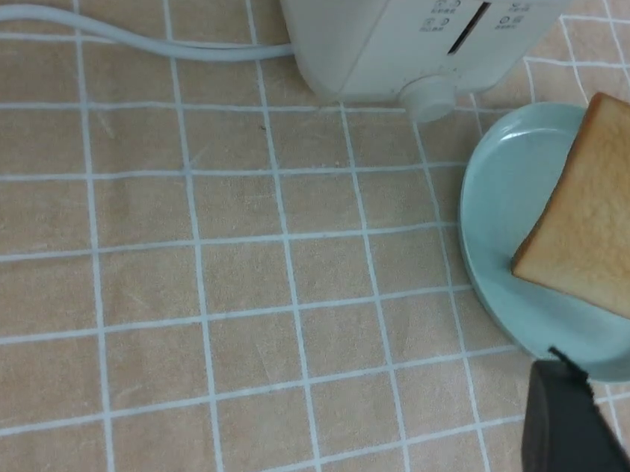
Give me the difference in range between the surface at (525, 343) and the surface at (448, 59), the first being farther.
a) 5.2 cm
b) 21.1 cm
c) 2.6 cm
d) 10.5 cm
a
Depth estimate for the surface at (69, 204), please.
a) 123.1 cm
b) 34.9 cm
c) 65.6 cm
b
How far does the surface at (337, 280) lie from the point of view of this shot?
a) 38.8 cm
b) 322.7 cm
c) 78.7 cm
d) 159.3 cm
a
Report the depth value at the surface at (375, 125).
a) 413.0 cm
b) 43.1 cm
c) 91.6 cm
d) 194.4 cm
b
